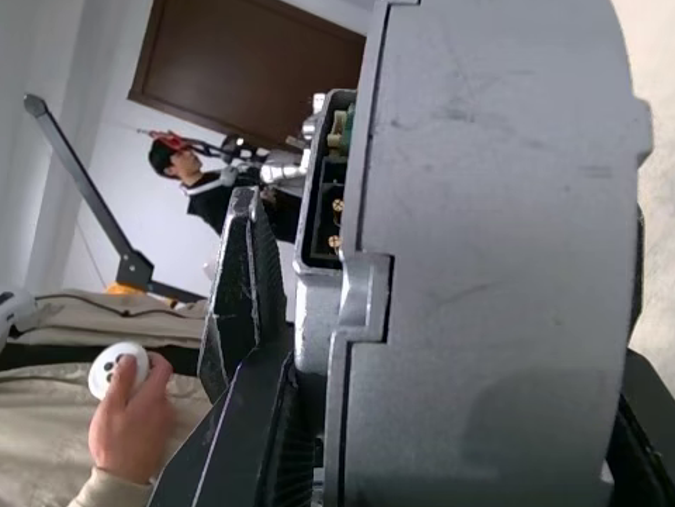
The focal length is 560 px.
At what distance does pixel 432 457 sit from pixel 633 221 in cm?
3.4

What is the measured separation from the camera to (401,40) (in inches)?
2.83

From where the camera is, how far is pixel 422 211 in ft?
0.20

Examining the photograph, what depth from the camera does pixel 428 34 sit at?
0.07m

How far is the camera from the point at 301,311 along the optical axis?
73 millimetres

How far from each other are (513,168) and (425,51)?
20 millimetres

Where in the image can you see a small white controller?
(108, 366)

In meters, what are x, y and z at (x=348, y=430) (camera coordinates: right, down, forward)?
(0.001, 0.020, 0.061)

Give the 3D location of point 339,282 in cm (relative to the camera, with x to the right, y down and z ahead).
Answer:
(0.0, 0.4, 7.2)

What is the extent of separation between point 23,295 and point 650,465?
73.8 cm

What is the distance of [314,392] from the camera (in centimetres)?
7.4

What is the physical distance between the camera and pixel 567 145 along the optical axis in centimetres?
6.2

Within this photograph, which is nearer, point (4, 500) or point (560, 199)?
point (560, 199)

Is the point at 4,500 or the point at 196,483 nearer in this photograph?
the point at 196,483

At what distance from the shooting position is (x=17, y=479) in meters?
0.51

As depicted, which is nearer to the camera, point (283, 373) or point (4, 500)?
point (283, 373)

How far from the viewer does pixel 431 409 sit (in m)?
0.06

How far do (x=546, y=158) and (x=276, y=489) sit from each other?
0.156 ft
